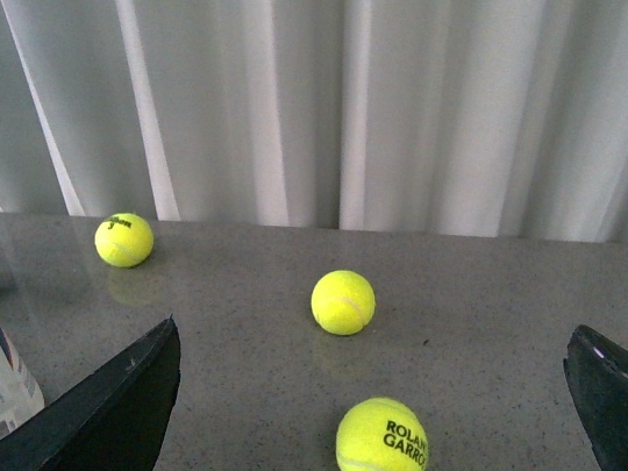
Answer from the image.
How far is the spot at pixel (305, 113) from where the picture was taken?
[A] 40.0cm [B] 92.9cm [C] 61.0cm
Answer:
[C]
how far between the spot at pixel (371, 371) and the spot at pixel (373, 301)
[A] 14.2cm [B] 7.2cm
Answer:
[B]
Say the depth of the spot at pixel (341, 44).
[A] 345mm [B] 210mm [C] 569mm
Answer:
[C]
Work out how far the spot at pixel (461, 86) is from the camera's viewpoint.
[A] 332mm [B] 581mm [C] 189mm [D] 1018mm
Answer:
[B]
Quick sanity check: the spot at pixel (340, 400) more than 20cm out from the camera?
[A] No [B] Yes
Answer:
[B]
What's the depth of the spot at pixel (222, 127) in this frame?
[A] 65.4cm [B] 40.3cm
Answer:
[A]
